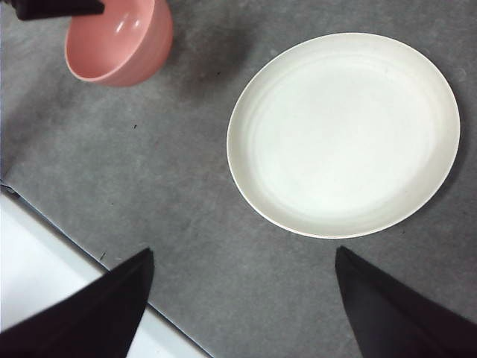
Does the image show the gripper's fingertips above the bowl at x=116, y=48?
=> No.
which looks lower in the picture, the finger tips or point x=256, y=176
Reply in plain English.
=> In the picture, the finger tips appear lower than point x=256, y=176.
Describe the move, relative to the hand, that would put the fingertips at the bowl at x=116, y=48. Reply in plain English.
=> 145mm to the left, 71mm up and 307mm forward in the hand's frame.
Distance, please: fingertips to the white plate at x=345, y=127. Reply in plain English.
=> About 235mm straight-line.
